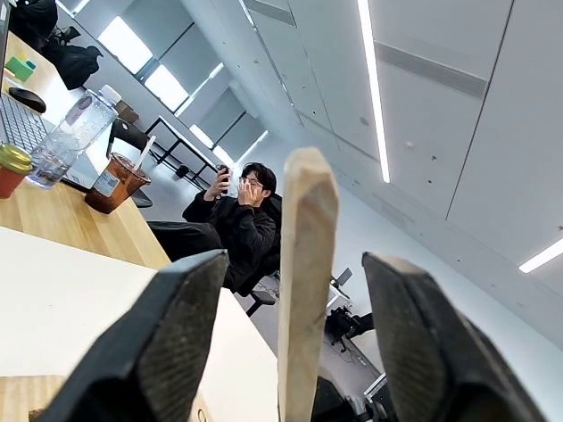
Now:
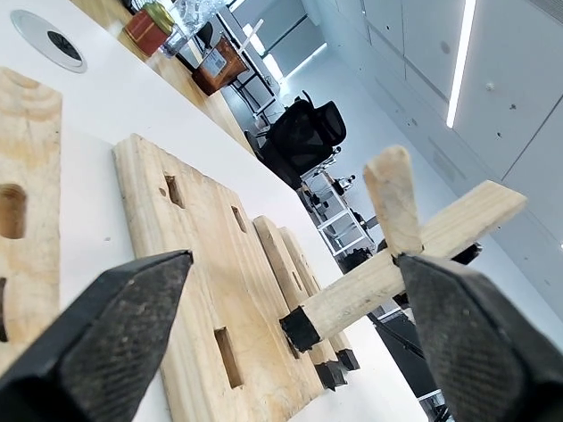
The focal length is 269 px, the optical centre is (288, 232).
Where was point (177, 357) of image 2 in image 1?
out of view
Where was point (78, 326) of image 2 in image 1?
on the gripper
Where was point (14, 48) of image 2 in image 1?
out of view
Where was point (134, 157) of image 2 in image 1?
out of view
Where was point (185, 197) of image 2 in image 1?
out of view
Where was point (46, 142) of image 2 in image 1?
out of view
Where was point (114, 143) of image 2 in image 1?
out of view
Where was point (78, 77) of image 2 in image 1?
out of view
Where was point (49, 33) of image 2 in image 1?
out of view
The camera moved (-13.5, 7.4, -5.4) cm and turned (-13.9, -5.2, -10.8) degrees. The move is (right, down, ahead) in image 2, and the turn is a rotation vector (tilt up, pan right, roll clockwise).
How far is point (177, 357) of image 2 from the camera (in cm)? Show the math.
Same point in image 1: out of view, so can't triangulate
Estimated depth ~ 14.5 cm
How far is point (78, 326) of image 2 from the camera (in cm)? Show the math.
Same point in image 1: it moves with the camera, so can't triangulate
Estimated depth ~ 5.0 cm
